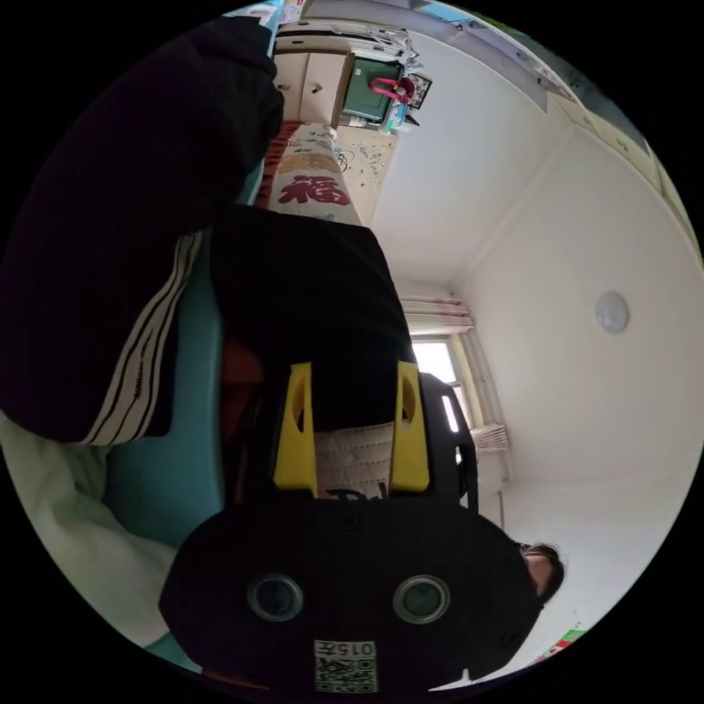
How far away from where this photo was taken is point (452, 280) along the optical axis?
3.891 metres

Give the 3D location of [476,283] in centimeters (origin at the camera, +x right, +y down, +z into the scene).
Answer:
(237.3, -145.2, 341.4)

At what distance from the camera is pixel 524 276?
90.41 inches

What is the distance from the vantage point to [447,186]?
1947 millimetres

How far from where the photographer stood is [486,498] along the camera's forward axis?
7.576 ft

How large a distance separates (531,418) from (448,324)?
6.861 ft

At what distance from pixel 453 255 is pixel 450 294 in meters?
0.825

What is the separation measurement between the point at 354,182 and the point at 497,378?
3.610m

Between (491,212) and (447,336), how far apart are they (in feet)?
7.880

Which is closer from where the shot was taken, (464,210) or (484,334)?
(464,210)

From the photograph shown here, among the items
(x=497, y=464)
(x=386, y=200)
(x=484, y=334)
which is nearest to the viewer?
(x=386, y=200)

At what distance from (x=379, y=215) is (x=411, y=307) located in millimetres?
1572

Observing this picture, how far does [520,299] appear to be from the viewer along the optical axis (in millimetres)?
2462

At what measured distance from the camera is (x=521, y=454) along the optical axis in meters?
2.387

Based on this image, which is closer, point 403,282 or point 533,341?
point 533,341

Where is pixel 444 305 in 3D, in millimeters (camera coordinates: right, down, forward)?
(1669, -980, 3516)

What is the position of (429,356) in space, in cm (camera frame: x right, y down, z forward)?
(133.1, -3.1, 347.4)

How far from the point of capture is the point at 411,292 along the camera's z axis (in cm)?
346.2

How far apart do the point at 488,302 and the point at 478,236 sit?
1.196 meters

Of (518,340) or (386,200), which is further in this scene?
(518,340)

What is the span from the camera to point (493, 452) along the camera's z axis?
8.705 feet

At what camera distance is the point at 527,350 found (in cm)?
243.1

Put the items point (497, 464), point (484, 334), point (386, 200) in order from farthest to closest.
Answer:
point (484, 334), point (497, 464), point (386, 200)
